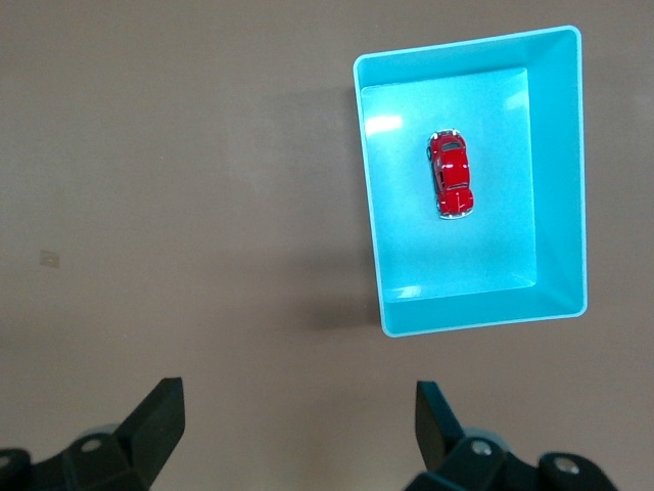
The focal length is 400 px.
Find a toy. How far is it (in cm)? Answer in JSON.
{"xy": [446, 150], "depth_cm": 49.8}
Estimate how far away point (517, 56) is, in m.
0.474
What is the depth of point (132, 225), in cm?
55.8
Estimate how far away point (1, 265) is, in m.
0.573
